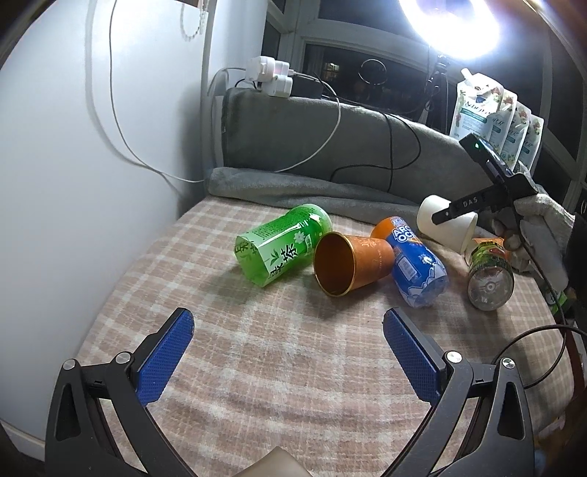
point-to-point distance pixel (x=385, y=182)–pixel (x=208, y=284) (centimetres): 34.9
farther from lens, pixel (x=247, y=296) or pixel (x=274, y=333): pixel (x=247, y=296)
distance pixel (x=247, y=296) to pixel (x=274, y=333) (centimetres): 5.4
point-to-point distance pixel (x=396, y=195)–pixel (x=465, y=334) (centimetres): 28.4
